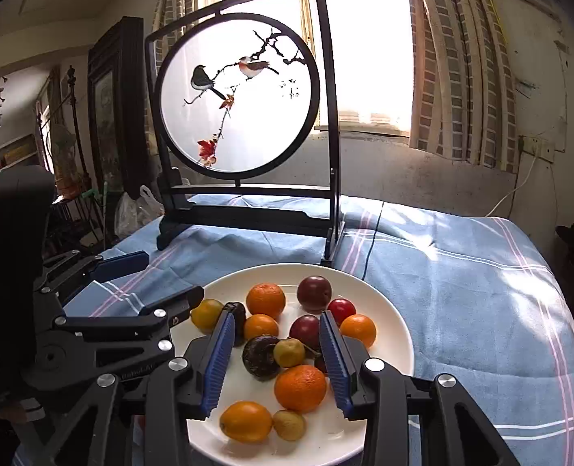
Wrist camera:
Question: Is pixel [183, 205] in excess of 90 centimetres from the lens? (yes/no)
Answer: No

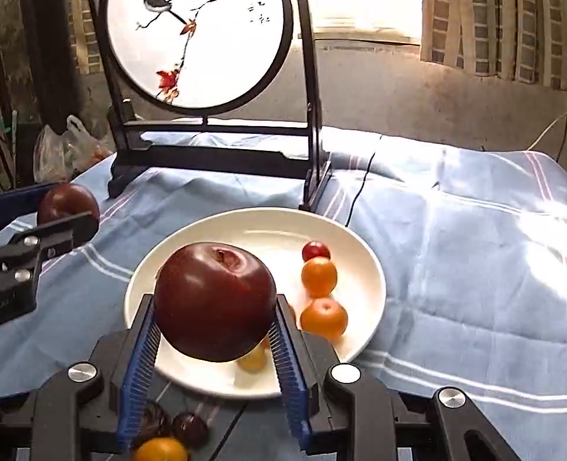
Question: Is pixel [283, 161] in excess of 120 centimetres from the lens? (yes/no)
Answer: No

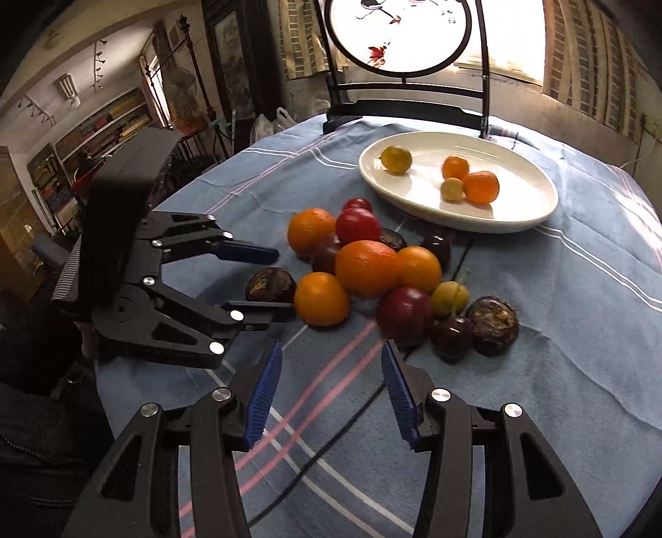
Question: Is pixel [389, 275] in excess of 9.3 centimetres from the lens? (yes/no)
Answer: Yes

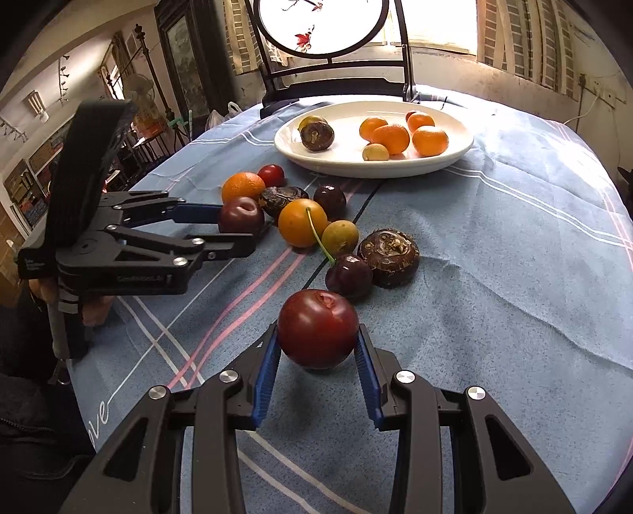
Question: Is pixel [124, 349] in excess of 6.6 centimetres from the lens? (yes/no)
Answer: Yes

